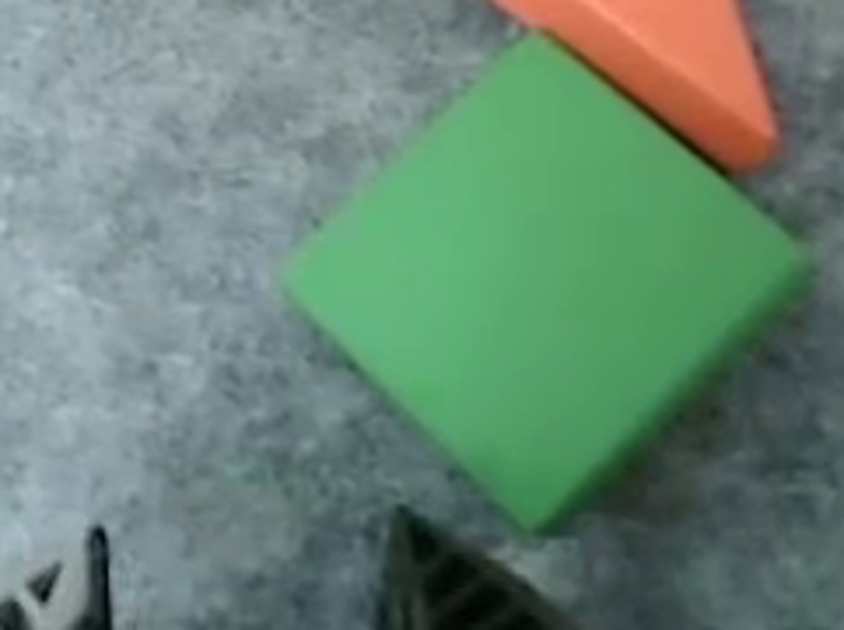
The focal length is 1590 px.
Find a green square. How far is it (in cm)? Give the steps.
Location: (551, 278)
Edges: (404, 414), (679, 140)
Size in the image = sqrt((679 - 404)^2 + (414 - 140)^2) = 388 px
True size ≈ 3.4 cm
Distance = focal length * true size / size in the image = 1590 * 3.4 / 388 = 13.9 cm
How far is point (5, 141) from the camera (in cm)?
16.1
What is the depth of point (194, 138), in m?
0.16
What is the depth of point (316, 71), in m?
0.16
